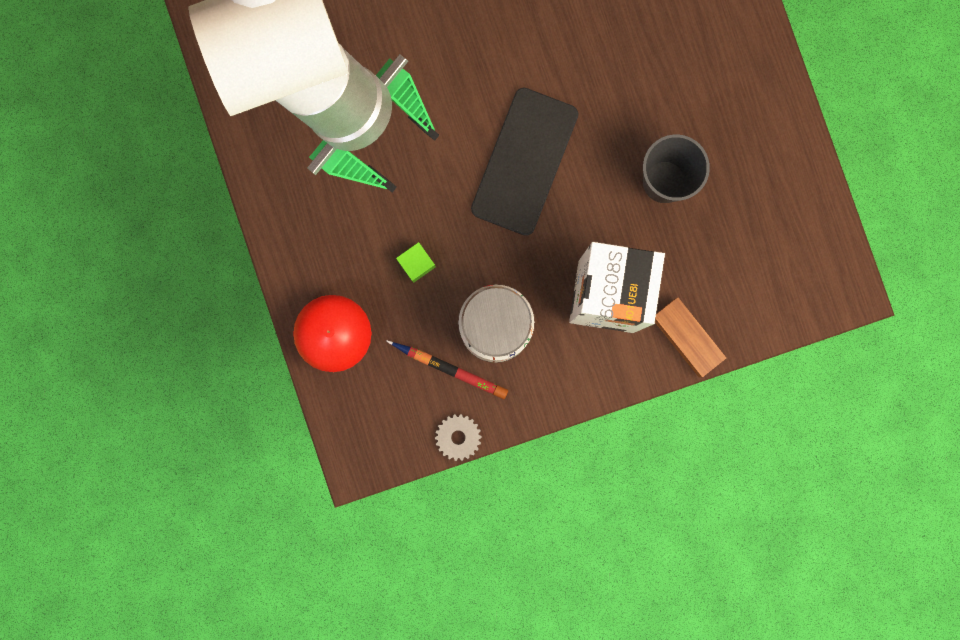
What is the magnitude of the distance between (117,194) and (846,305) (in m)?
1.170

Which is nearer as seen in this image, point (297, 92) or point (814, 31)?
point (297, 92)

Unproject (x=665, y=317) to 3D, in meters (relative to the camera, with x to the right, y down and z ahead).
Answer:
(0.201, -0.003, 1.620)

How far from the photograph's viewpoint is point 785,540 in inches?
89.03

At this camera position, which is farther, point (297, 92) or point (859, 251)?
point (859, 251)

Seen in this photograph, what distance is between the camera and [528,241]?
1651mm

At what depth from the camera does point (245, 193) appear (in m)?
1.654

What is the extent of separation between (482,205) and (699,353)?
11.30 inches

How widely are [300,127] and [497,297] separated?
0.321 m

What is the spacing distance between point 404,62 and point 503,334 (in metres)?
0.329

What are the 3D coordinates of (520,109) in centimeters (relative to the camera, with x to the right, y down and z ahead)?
(4.5, -23.3, 165.0)

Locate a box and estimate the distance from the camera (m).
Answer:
(617, 288), 1.445 m

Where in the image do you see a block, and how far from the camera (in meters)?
(689, 338), 1.618 meters

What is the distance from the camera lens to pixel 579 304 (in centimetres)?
149.7

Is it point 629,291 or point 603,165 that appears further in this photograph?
point 603,165

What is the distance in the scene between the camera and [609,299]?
1.444m

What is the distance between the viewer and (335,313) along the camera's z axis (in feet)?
5.164

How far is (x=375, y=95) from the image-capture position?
4.169ft

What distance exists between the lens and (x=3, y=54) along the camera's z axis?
230.2cm
